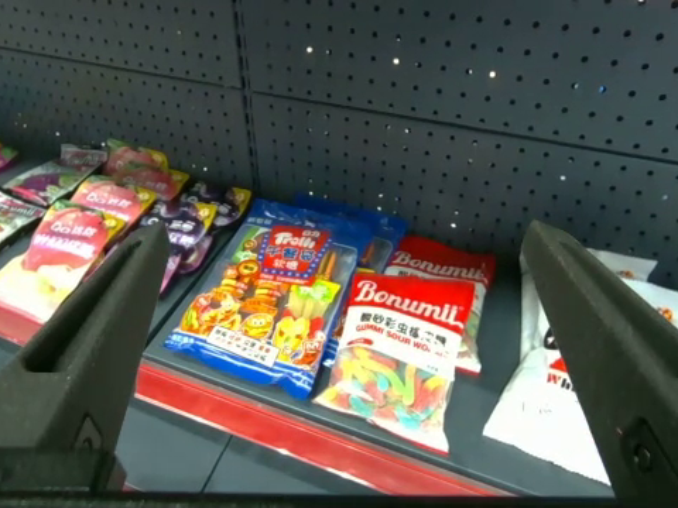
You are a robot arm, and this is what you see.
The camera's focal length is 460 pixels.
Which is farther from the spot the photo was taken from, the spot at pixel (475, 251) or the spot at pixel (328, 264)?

The farther one is the spot at pixel (475, 251).

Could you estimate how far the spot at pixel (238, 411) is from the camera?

Around 17.8 inches.

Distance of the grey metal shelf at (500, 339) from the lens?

Roughly 20.4 inches from the viewpoint.

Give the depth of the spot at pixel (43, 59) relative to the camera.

25.8 inches, roughly.

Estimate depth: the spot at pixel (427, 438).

Maybe 16.6 inches.

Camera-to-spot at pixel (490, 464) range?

Around 16.2 inches.

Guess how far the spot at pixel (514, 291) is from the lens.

Maybe 22.9 inches.

